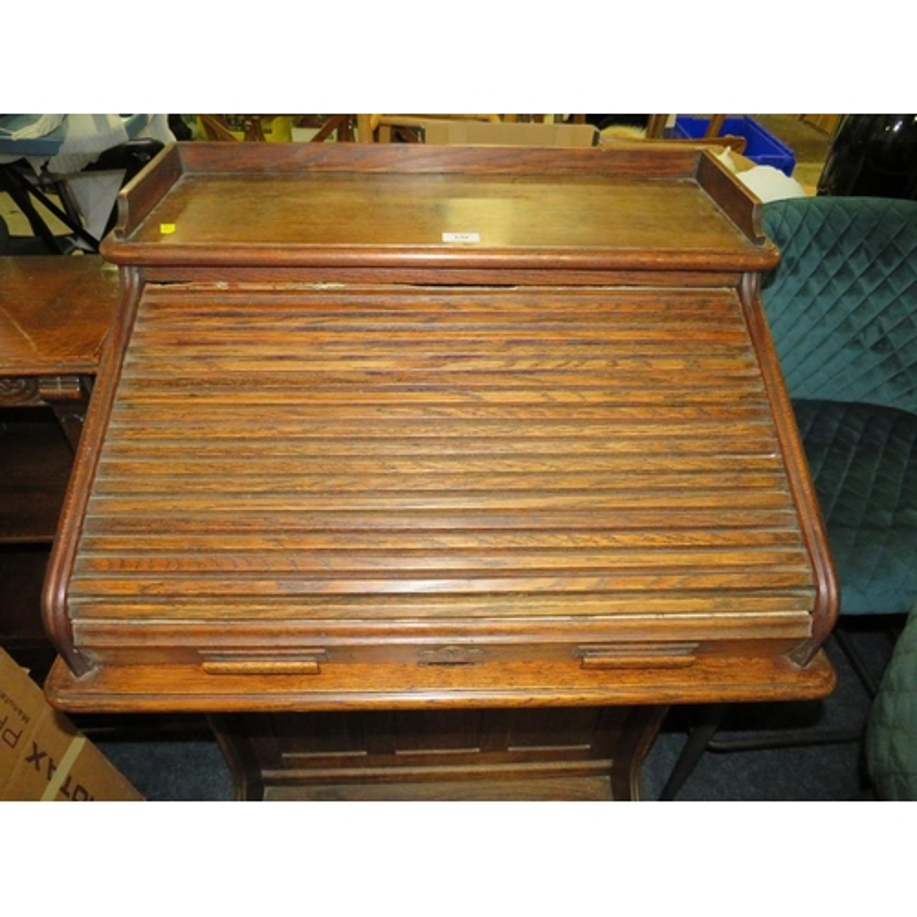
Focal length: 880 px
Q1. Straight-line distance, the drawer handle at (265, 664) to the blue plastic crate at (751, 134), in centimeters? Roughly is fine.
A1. Roughly 202 centimeters

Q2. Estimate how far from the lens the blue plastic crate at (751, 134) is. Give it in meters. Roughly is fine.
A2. Roughly 2.29 meters

